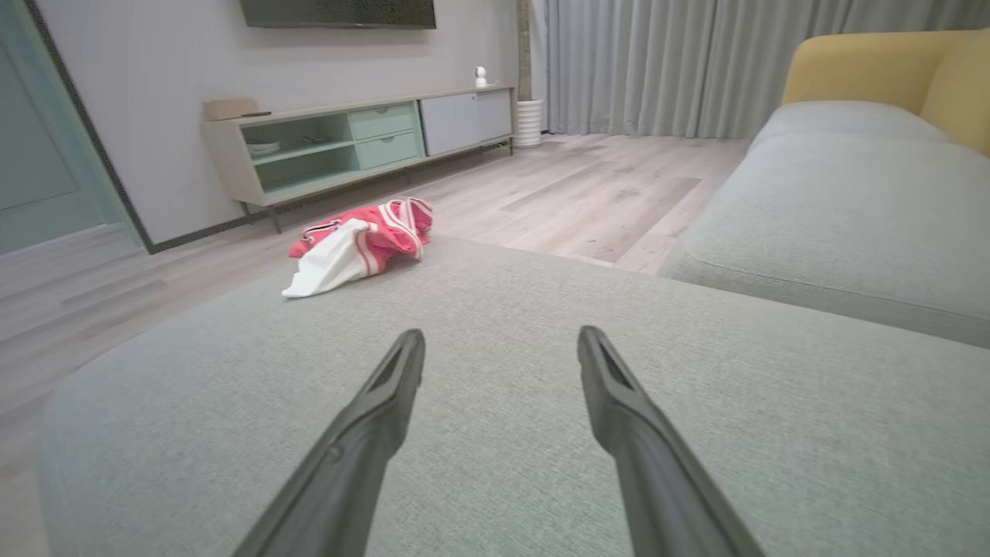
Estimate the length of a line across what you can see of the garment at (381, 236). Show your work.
Physical size ≈ 19.2 cm
Endpoints: (298, 265), (432, 219)
Size in pixels = √((432 − 298)² + (265 − 219)²) = 142 px
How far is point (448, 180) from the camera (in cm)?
245.8
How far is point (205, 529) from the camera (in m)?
0.207
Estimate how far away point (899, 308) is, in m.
0.393
